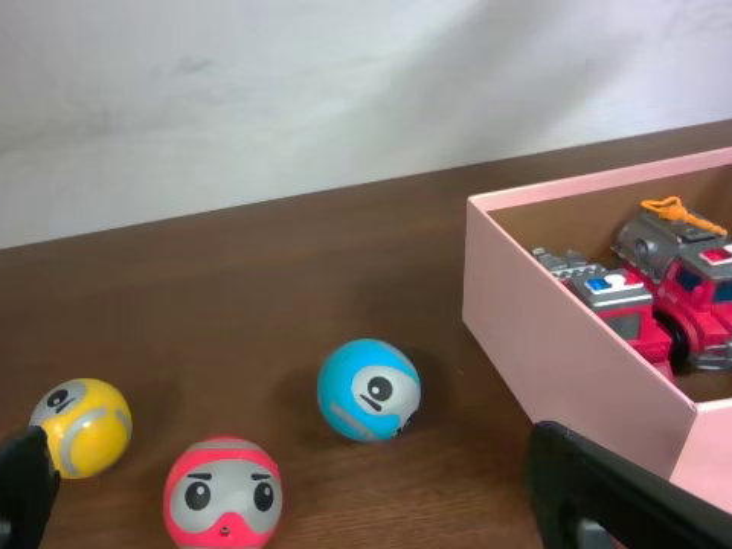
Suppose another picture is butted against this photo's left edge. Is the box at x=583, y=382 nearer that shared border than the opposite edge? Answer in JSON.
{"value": "no"}
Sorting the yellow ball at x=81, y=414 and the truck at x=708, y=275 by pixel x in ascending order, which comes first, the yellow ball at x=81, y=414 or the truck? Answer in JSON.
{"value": "the yellow ball"}
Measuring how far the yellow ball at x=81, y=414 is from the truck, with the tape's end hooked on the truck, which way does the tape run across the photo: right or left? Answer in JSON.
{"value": "left"}
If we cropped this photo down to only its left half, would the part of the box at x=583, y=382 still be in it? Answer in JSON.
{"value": "no"}
